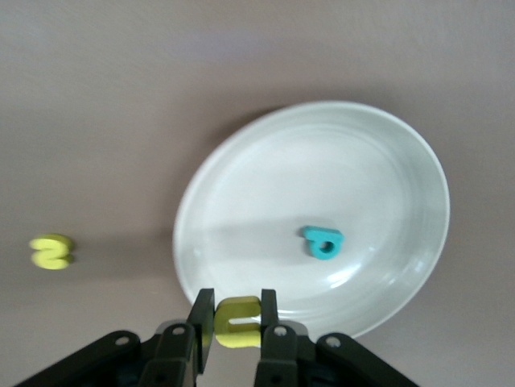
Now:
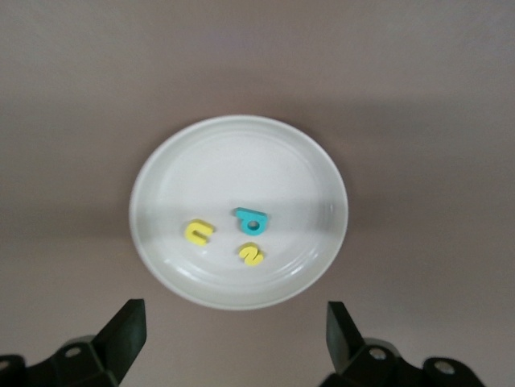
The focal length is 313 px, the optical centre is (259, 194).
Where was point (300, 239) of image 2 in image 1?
[380, 256]
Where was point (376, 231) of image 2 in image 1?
[466, 239]
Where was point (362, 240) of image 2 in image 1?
[450, 251]
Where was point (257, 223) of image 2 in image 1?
[330, 244]
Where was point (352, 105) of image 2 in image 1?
[448, 83]
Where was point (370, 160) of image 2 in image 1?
[465, 153]
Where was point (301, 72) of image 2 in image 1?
[387, 44]
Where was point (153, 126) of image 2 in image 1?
[196, 126]
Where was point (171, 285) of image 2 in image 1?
hidden
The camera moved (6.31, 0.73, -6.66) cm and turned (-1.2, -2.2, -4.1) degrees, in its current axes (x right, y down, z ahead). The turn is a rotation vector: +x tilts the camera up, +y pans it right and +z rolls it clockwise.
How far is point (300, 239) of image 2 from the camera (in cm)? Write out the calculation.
Same point in image 1: (380, 256)
Lens distortion: small
With the camera's turn undone = (380, 256) rotated by (1.2, 2.2, 4.1) degrees = (389, 259)
Parallax in x = 389 - 300 = 89 px
Pixels from centre = 389 - 259 = 130 px
Depth = (focal length * move right - pixels from centre * move ahead) / parallax = (313 * 6.31 - 130 * (-6.66)) / 89 = (1975.03 - (-865.8)) / 89 = 2840.83 / 89 = 31.9 cm
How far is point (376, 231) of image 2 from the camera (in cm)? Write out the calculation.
Same point in image 1: (466, 239)
Lens distortion: small
With the camera's turn undone = (466, 239) rotated by (1.2, 2.2, 4.1) degrees = (479, 249)
Parallax in x = 479 - 376 = 103 px
Pixels from centre = 479 - 259 = 220 px
Depth = (focal length * move right - pixels from centre * move ahead) / parallax = (313 * 6.31 - 220 * (-6.66)) / 103 = (1975.03 - (-1465.2)) / 103 = 3440.23 / 103 = 33.4 cm
